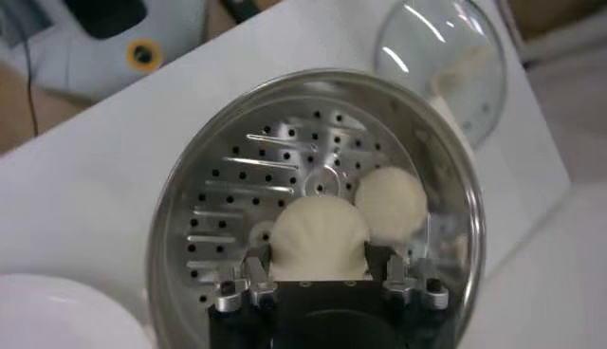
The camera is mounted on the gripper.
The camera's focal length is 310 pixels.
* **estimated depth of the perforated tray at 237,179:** 29.1 centimetres.
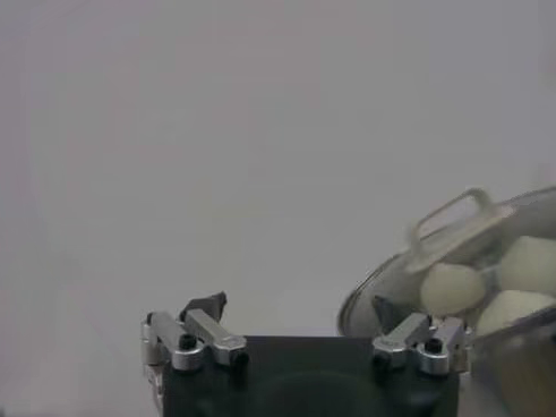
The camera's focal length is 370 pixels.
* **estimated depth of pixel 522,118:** 56.9 centimetres.
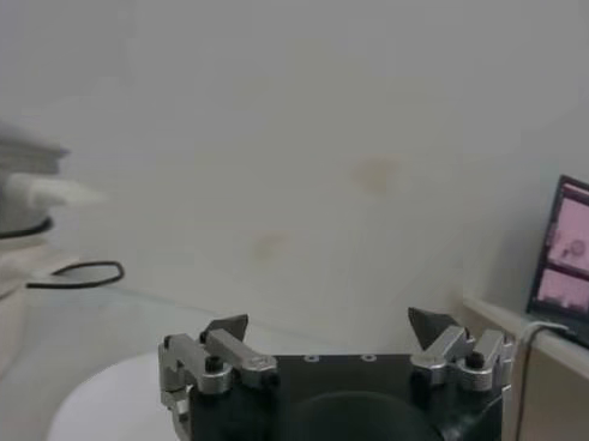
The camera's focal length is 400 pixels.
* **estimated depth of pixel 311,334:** 74.6 centimetres.
